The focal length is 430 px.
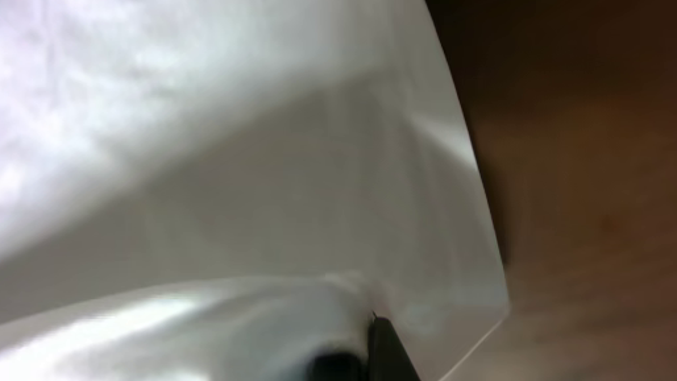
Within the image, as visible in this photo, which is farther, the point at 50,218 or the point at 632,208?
the point at 50,218

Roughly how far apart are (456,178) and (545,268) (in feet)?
0.173

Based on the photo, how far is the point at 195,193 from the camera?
19.7 cm

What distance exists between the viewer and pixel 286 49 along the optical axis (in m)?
0.174

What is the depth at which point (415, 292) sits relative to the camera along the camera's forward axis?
182mm

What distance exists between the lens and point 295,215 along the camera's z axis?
0.190 metres

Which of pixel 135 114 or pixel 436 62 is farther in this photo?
pixel 135 114

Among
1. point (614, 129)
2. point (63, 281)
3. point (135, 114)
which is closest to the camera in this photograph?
point (614, 129)

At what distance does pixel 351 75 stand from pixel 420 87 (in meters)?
0.028

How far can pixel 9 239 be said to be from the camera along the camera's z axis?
8.47 inches

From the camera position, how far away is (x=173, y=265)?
0.204 meters

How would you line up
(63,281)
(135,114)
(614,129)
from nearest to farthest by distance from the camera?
(614,129), (135,114), (63,281)

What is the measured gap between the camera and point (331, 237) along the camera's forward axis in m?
0.188

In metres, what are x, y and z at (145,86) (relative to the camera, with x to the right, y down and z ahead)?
(-0.083, -0.045, 0.190)

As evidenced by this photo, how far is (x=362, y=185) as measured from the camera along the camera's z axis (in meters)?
0.181

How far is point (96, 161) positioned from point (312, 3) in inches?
4.79

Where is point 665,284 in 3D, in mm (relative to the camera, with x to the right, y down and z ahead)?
(132, 38, 163)

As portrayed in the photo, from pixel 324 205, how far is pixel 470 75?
0.080 m

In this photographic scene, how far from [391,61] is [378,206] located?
5.9 centimetres

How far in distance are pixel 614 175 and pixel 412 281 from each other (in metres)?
0.090

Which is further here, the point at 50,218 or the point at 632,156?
the point at 50,218

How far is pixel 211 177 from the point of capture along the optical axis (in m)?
0.194

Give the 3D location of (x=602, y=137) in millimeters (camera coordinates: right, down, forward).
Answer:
(101, -20, 157)
